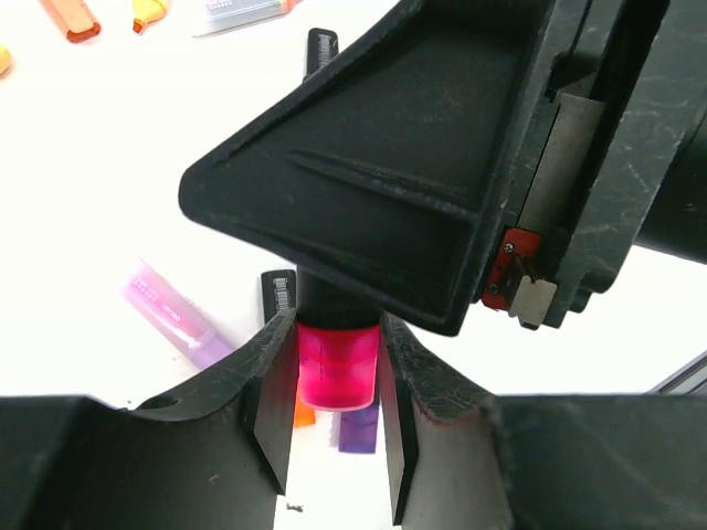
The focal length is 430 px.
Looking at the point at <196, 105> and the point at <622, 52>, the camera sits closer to the point at <622, 52>.
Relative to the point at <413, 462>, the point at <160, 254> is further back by 25.3 centimetres.
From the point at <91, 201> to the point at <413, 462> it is 30.8 centimetres.
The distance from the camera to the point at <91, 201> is 27.7 centimetres.
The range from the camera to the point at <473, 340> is 34.2 centimetres.
